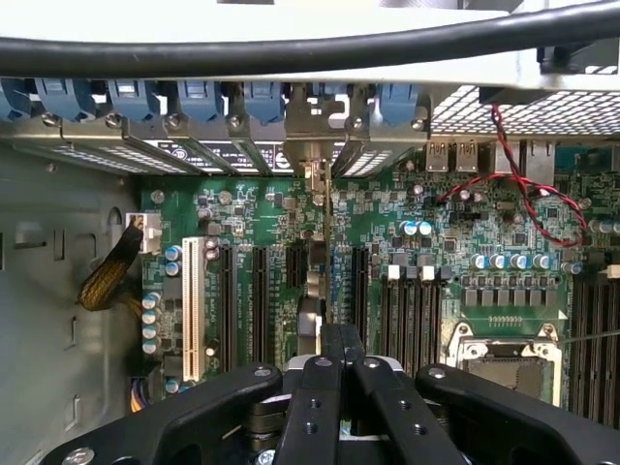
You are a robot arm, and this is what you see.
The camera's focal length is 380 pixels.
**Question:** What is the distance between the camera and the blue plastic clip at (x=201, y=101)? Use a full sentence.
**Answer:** The camera is separated from the blue plastic clip at (x=201, y=101) by 4.5 in.

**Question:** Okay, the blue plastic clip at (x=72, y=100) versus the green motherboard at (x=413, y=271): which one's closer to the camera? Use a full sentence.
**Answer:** From the camera's viewpoint, the closer of the blue plastic clip at (x=72, y=100) and the green motherboard at (x=413, y=271) is the blue plastic clip.

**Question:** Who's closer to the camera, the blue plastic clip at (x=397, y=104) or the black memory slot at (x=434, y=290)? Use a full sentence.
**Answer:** In the comparison between the blue plastic clip at (x=397, y=104) and the black memory slot at (x=434, y=290), the closer to the camera is the blue plastic clip.

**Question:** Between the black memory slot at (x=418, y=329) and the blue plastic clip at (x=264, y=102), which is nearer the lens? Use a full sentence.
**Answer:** From the camera's viewpoint, the closer of the blue plastic clip at (x=264, y=102) and the black memory slot at (x=418, y=329) is the blue plastic clip.

